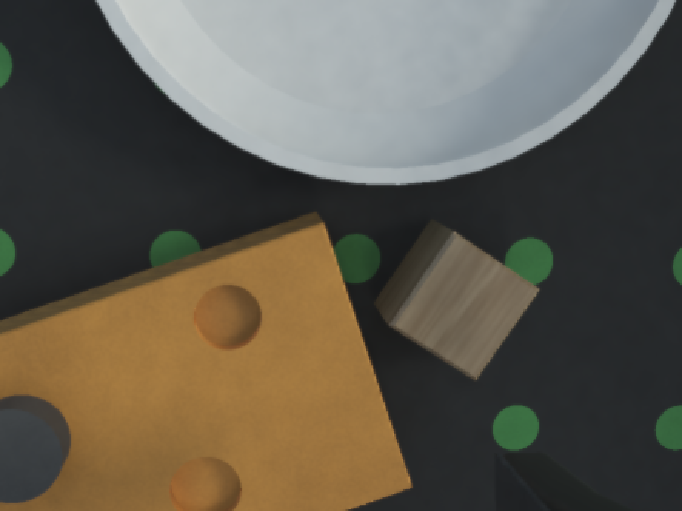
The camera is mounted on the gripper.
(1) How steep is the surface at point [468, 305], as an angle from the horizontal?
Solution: roughly 0 deg
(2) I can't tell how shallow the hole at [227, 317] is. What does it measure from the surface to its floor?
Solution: roughly 0.3 cm
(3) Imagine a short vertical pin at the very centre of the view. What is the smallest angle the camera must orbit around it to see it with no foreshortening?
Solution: roughly 75 deg
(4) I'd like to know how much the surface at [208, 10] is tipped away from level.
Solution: roughly 0 deg
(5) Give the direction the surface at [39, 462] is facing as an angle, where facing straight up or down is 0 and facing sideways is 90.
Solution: roughly 0 deg
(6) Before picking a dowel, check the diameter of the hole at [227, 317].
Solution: roughly 1.5 cm
